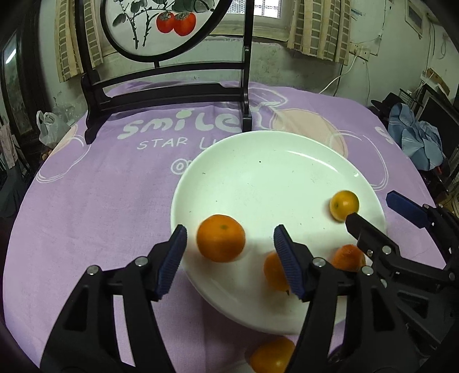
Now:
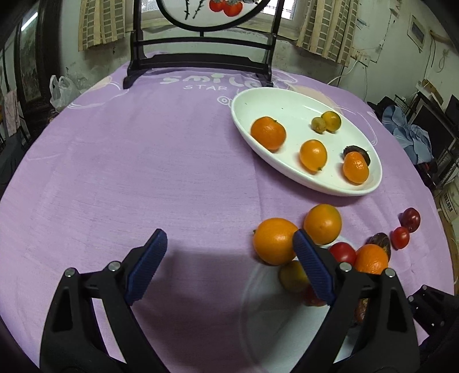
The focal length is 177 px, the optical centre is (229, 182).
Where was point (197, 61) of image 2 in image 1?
[158, 98]
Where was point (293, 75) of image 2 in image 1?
[282, 91]
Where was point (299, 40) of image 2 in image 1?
[289, 41]
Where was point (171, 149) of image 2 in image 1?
[117, 259]
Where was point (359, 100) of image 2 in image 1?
[363, 109]
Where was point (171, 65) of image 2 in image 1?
[132, 107]
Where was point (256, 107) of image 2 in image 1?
[220, 171]
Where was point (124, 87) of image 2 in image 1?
[87, 143]
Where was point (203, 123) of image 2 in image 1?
[150, 215]
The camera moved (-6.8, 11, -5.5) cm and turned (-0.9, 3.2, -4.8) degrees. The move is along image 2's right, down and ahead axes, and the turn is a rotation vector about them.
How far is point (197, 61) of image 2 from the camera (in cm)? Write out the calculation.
Match in image 1: (158, 98)
Lens distortion: too large to triangulate
Depth by eye ~ 36.1 cm
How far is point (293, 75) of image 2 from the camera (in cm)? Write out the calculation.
Match in image 1: (282, 91)
Lens distortion: too large to triangulate
Depth by eye ~ 45.9 cm
